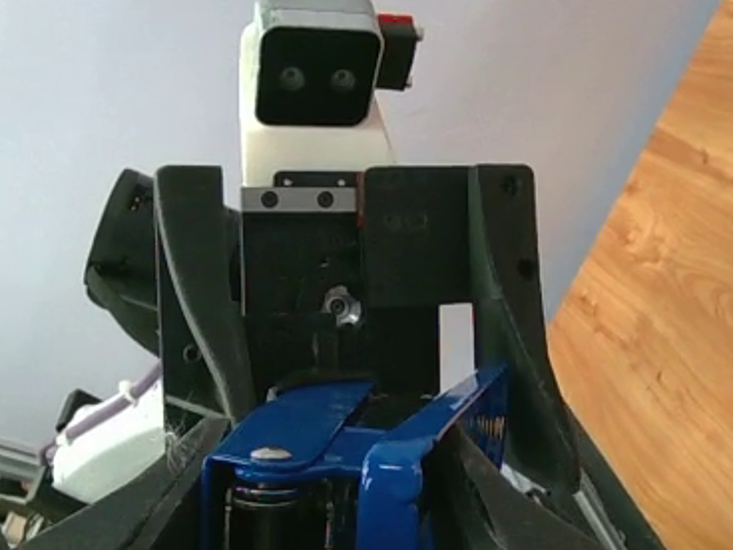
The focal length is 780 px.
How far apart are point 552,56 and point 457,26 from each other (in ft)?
0.332

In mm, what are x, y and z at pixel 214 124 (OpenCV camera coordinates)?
(-150, -147, 776)

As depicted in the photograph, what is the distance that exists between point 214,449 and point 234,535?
0.051 ft

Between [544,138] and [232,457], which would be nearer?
[232,457]

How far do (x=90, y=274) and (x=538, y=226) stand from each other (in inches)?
23.41

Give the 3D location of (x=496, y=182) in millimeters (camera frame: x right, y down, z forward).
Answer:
(46, -32, 276)

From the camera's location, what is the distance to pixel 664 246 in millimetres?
695

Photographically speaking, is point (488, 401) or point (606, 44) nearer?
point (488, 401)

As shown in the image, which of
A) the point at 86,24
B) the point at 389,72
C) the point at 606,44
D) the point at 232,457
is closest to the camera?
the point at 232,457

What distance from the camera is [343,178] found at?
0.950ft

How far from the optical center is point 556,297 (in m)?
0.865

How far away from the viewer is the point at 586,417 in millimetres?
714

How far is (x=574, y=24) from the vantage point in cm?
77.7

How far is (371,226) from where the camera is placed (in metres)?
0.278

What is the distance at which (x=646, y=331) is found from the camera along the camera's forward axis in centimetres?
67.3

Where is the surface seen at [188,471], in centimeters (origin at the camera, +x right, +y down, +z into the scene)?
(-2.7, 3.0, 11.5)

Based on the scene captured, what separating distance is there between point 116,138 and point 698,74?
56.2 centimetres

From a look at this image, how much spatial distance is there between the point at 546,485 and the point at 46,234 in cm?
69.6

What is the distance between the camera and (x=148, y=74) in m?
0.754

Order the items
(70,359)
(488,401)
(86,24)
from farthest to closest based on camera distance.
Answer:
(70,359)
(86,24)
(488,401)

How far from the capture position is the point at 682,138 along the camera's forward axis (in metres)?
0.732

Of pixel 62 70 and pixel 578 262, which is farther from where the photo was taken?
pixel 578 262

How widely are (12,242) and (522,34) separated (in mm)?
551
